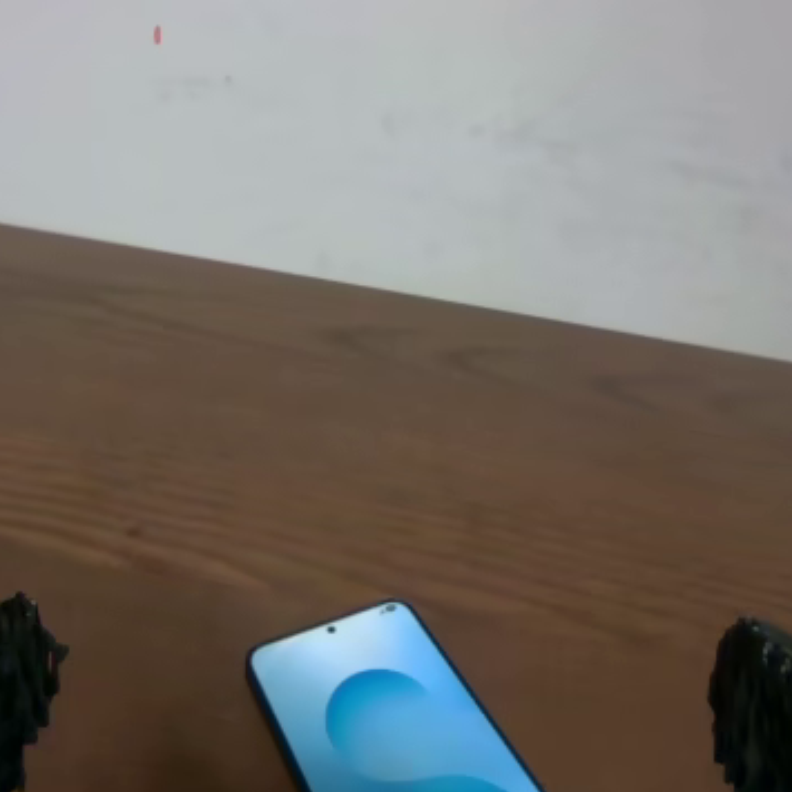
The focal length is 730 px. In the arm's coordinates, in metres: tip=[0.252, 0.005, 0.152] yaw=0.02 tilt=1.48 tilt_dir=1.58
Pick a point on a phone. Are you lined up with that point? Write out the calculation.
Phone: at (389, 737)
Spot straight below the gripper: below the picture
Offset right in the picture ≈ 0.029 m
Offset up in the picture ≈ 0.095 m
Picture right, in the arm's axes = (cos(yaw), sin(yaw)) = (cos(0.02), sin(0.02)) = (1.000, 0.020)
Picture up, in the arm's axes = (-sin(yaw), cos(yaw)) = (-0.020, 1.000)
Move = offset right * picture right + offset up * picture up = 0.029 * (1.000, 0.020) + 0.095 * (-0.020, 1.000) = (0.027, 0.096) m
Target = tip + move = (0.252, 0.005) + (0.027, 0.096) = (0.279, 0.101) m
Distance to move = sqrt(0.027^2 + 0.096^2) = 0.100 m
Lined up (within 0.02 m)? 0.100 >= 0.02, so no
